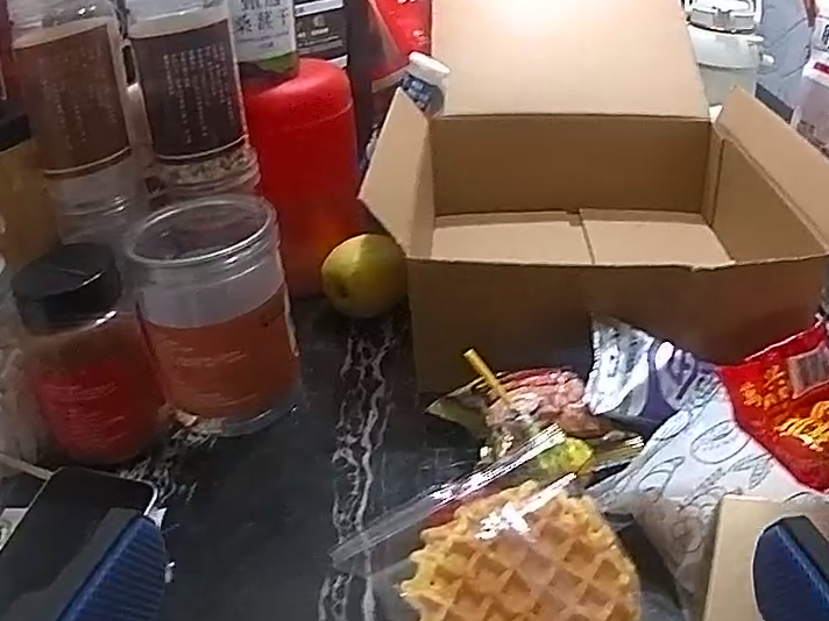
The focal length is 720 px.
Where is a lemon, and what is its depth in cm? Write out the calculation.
Location: (361, 280)
Endpoints: (363, 235), (363, 318)
Span in pixels = 318 - 235 = 83 px
Real span ≈ 5.3 cm
Distance = focal length * real span / span in pixels = 720 * 5.3 / 83 = 46.0 cm
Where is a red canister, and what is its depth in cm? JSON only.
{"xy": [303, 138], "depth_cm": 43.6}
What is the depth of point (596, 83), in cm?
55.9
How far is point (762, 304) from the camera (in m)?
0.364
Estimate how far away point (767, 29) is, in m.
0.979
